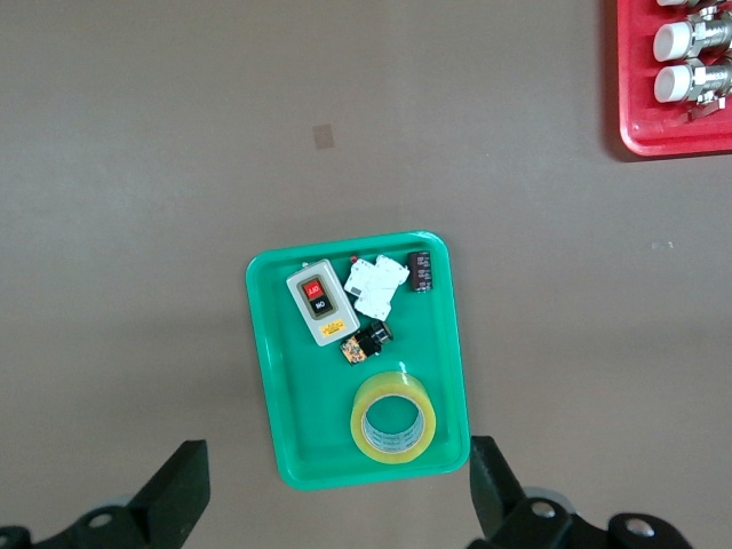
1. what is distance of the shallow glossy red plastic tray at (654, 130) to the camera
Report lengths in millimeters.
~580 millimeters
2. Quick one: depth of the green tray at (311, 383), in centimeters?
~61.8 centimeters
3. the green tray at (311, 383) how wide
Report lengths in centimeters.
~26.5 centimeters
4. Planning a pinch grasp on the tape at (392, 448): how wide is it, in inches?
~4.3 inches
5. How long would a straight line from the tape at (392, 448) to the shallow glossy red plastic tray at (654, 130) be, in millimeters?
~545 millimeters
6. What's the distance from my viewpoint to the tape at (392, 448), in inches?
~23.1 inches
